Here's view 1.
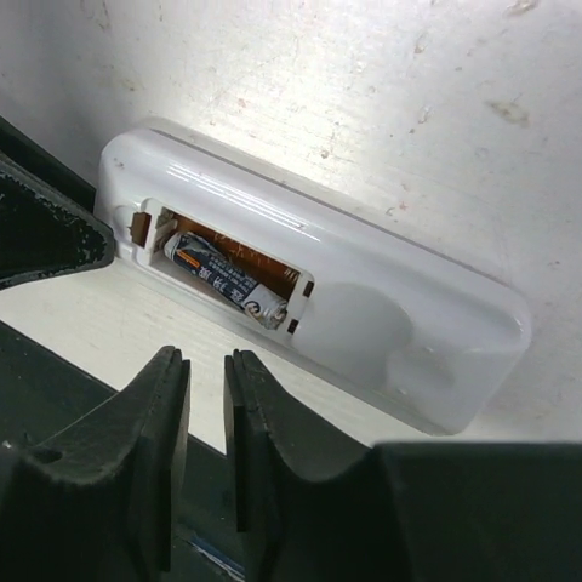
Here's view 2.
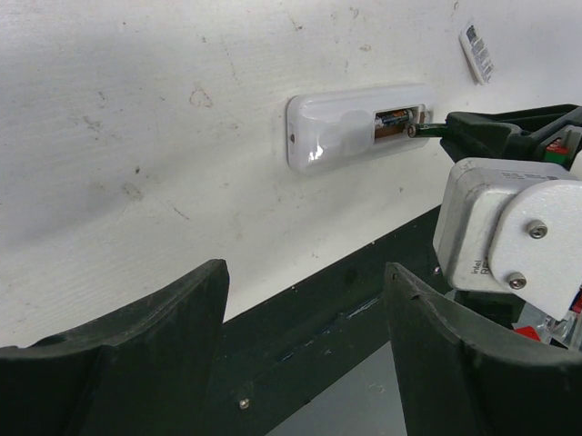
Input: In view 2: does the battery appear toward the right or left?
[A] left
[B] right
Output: [B] right
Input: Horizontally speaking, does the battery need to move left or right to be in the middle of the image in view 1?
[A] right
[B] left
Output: [A] right
